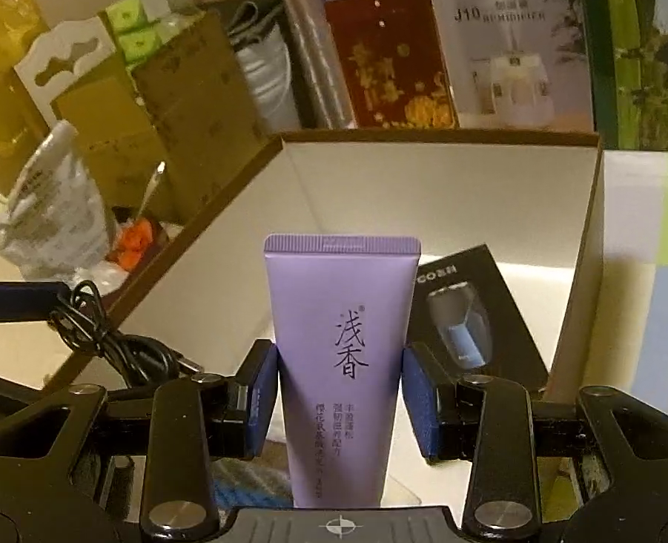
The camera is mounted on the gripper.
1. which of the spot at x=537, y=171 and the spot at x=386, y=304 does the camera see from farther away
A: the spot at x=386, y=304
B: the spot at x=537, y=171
B
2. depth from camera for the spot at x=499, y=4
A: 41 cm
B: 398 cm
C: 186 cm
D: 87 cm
A
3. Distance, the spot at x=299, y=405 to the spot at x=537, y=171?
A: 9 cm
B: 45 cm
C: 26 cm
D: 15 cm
C
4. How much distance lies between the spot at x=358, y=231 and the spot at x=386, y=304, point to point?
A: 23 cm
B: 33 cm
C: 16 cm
B
